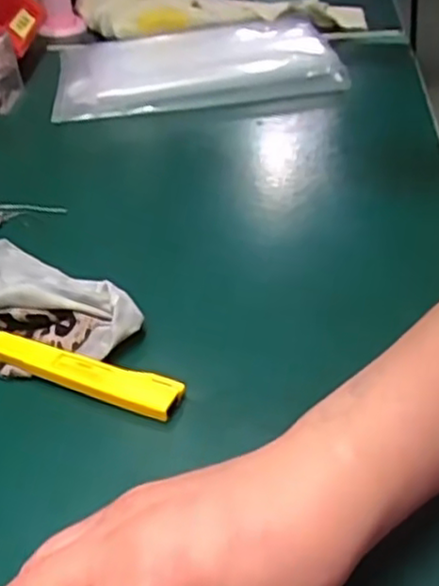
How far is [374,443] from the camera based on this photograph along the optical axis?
232 millimetres

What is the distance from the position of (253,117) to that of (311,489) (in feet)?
1.451

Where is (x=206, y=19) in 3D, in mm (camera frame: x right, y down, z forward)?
(-13, -285, 738)

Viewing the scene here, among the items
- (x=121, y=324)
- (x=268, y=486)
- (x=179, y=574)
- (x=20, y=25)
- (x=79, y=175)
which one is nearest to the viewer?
(x=179, y=574)

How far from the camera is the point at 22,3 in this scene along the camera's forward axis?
0.772 m

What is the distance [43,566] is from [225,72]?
1.734 ft

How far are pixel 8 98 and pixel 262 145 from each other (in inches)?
10.38

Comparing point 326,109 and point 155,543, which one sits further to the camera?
point 326,109

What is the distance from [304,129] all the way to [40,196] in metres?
0.258

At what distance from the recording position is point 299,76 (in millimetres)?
646

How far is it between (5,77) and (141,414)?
455 millimetres

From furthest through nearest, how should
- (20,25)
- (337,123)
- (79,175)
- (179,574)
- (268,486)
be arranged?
(20,25), (79,175), (337,123), (268,486), (179,574)

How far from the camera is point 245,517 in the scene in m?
0.210

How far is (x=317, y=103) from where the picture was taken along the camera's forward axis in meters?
0.622

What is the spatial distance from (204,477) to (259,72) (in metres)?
0.497

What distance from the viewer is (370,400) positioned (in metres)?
0.248

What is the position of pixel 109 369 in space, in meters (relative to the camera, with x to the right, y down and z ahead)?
(-0.056, 0.039, 0.348)

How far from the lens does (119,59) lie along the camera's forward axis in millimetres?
703

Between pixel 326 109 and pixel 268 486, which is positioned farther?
pixel 326 109

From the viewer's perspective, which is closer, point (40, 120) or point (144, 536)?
point (144, 536)

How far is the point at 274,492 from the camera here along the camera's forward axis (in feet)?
0.723

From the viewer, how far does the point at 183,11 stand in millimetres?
754

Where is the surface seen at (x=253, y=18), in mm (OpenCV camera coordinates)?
(37, -286, 735)
